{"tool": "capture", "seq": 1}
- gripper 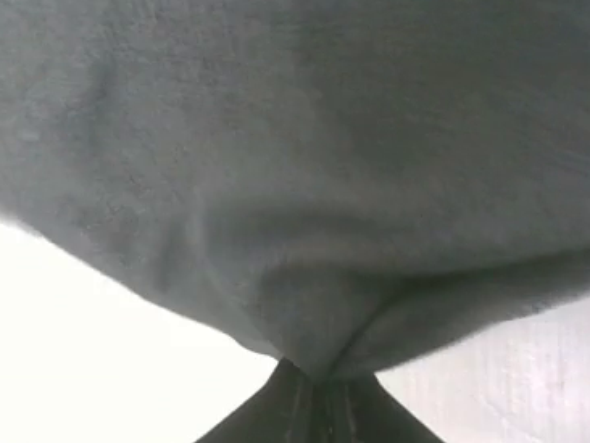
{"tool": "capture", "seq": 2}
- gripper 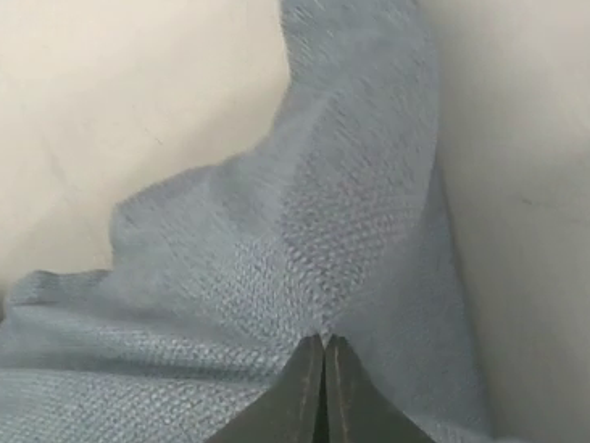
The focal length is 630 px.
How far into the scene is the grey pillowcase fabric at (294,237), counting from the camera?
173mm
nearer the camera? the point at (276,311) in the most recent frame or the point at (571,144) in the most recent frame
The point at (276,311) in the most recent frame
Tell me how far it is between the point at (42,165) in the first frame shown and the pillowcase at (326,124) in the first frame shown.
123mm
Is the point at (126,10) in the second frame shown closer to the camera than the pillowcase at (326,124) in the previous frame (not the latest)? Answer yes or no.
No
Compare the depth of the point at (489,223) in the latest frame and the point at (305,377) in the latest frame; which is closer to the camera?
The point at (305,377) in the latest frame
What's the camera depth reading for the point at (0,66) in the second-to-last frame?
254mm
